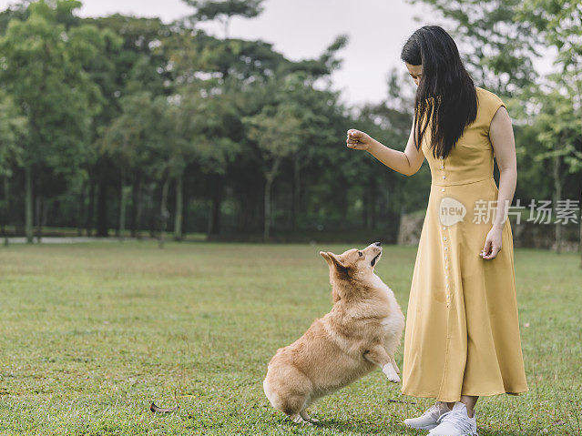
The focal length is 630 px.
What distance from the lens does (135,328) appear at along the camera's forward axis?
21.9 ft

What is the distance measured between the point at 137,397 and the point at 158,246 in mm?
23246

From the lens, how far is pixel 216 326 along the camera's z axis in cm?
692

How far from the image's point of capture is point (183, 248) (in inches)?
984

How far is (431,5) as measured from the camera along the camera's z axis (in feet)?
90.2

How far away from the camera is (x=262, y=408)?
3888 millimetres

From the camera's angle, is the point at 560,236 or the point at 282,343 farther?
the point at 560,236

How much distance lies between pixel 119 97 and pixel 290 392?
33.7 metres

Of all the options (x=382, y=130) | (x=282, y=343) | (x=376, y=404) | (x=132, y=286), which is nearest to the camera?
(x=376, y=404)

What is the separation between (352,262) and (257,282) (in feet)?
28.1

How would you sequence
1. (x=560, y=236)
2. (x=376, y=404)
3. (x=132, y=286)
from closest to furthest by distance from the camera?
(x=376, y=404) → (x=132, y=286) → (x=560, y=236)

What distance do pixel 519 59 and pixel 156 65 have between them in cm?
2501

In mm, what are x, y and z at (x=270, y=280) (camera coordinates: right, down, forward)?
(-411, 1229, 12249)

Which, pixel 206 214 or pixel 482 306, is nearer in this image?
pixel 482 306

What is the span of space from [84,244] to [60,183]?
10256 millimetres

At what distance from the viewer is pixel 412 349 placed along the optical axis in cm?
335

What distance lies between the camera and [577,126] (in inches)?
782

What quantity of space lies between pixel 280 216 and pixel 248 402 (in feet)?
121

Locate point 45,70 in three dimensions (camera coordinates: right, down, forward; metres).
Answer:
(-10.21, -6.13, 25.70)

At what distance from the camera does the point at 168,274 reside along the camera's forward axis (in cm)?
1318

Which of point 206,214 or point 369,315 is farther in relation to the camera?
point 206,214

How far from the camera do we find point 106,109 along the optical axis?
32979mm

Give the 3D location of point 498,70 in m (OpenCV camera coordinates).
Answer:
(4.72, -3.35, 14.30)
